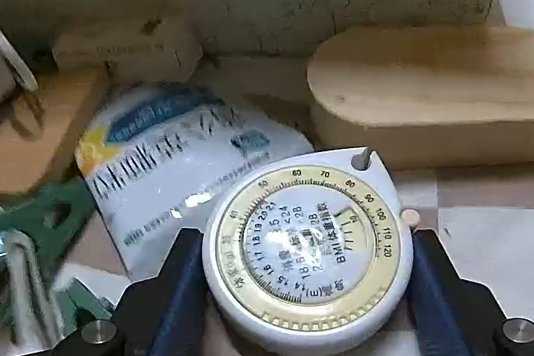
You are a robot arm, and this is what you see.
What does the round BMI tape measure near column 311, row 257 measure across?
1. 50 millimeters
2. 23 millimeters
1
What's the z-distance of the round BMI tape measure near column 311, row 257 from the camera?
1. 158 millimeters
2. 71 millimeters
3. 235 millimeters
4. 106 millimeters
4
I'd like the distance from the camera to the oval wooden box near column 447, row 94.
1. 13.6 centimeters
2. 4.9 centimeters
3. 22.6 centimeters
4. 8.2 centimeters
1
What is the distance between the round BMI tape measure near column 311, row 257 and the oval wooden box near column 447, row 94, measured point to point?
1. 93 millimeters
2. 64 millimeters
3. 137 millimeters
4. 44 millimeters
2
